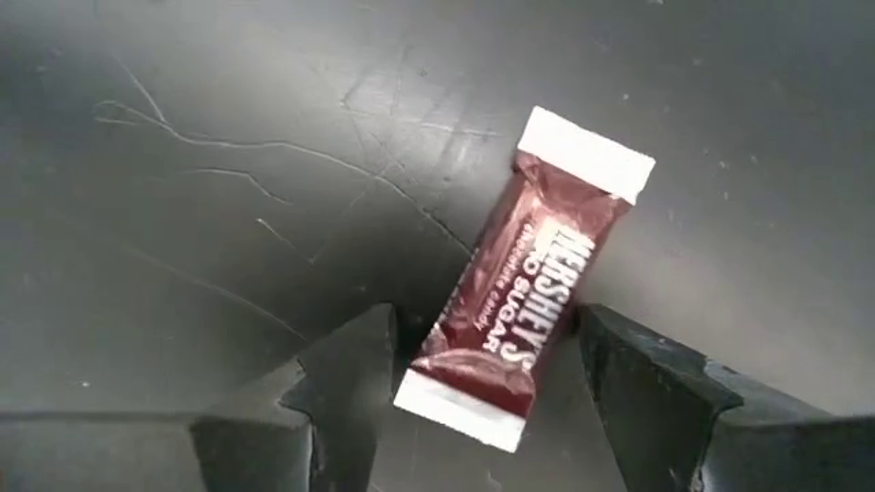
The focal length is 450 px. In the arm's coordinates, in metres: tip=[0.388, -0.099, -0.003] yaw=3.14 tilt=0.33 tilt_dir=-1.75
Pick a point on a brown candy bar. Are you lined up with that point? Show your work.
Brown candy bar: at (527, 308)
Going straight down, the gripper lands at: (486, 323)
Error right in the image ≈ 0.008 m
Error up in the image ≈ 0.005 m
Image right, in the arm's axes = (cos(yaw), sin(yaw)) = (cos(3.14), sin(3.14)) = (-1.000, 0.002)
Image up, in the arm's axes = (-sin(yaw), cos(yaw)) = (-0.002, -1.000)
Move = error right * image right + error up * image up = 0.008 * (-1.000, 0.002) + 0.005 * (-0.002, -1.000) = (-0.008, -0.005) m
New position = tip + move = (0.388, -0.099) + (-0.008, -0.005) = (0.380, -0.104) m
Length of the move = sqrt((-0.008)^2 + (-0.005)^2) = 0.009 m
Lined up (within 0.02 m)? 0.009 < 0.02, so yes
